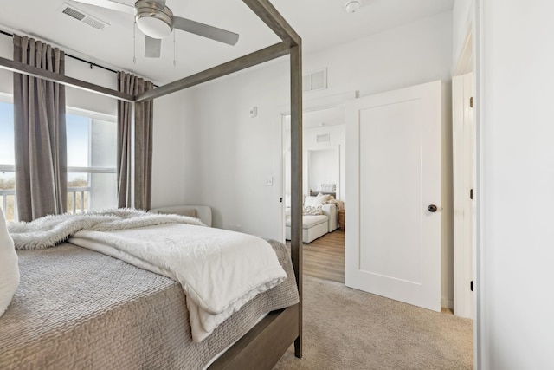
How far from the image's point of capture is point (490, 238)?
103 centimetres

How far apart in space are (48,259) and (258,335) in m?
1.01

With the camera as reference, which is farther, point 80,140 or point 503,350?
point 80,140

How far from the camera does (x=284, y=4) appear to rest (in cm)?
203

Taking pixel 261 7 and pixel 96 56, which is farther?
pixel 96 56

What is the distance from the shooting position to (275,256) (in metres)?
1.23

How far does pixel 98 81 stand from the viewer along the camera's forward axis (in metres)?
2.92

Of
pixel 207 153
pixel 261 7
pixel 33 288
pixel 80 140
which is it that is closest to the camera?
pixel 33 288

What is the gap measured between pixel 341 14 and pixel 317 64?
0.64 metres

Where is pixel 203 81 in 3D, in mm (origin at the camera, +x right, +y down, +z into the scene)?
(-561, -797, 1826)

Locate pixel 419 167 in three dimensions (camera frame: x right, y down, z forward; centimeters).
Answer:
(126, -15, 210)

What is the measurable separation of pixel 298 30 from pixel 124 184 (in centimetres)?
278

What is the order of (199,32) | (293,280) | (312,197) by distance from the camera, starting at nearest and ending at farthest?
1. (293,280)
2. (199,32)
3. (312,197)

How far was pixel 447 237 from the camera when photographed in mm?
2072

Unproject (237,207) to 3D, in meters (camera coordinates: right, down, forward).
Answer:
(-0.57, 0.32, 3.42)

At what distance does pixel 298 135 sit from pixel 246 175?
1.96 m

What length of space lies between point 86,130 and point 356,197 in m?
3.32

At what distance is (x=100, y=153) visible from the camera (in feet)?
10.2

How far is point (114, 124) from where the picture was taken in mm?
3186

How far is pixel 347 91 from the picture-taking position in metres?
2.54

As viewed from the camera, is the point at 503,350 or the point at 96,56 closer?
the point at 503,350

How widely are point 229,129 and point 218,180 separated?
2.56 feet

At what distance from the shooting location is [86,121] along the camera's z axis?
2.96 meters
